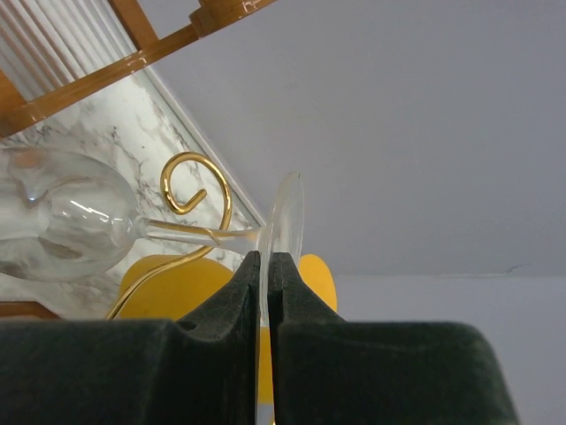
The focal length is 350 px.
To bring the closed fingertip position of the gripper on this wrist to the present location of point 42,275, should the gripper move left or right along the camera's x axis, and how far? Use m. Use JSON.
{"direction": "left", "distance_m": 0.108}

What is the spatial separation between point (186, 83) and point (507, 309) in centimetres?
60.9

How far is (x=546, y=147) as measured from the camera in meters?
0.41

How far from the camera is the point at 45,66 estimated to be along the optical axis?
352mm

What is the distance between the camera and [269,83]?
45.6 centimetres

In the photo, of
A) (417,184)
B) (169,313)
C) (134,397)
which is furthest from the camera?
(417,184)

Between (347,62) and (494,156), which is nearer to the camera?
(347,62)

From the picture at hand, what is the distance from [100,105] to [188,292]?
0.28 metres

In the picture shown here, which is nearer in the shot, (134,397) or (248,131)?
(134,397)

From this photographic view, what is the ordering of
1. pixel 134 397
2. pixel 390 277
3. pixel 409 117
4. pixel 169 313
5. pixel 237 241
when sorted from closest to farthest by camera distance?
1. pixel 134 397
2. pixel 237 241
3. pixel 169 313
4. pixel 409 117
5. pixel 390 277

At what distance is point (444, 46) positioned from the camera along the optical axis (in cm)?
36.2

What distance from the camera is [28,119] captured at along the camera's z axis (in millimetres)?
193

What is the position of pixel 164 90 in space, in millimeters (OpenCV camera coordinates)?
(-171, -176, 495)

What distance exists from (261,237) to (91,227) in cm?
7.9

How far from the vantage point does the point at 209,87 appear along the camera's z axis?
1.600ft

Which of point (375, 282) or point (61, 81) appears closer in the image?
point (61, 81)

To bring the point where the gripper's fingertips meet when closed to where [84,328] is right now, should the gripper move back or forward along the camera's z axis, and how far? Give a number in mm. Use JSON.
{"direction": "back", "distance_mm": 115}

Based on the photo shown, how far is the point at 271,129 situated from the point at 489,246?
392 millimetres

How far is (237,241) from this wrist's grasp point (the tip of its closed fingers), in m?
0.02

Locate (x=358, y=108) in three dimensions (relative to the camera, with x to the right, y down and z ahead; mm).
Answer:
(95, -135, 446)

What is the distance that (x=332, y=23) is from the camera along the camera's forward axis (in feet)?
1.24

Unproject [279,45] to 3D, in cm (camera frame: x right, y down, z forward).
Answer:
(-0.7, -20.2, 41.5)

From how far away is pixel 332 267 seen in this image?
0.74 metres

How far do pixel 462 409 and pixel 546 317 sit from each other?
2.112 feet

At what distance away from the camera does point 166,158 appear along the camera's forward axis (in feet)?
1.59

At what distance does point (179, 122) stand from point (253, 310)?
1.577 ft

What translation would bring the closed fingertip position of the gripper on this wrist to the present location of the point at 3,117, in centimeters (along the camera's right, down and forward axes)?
(-14.9, -7.2, 4.2)
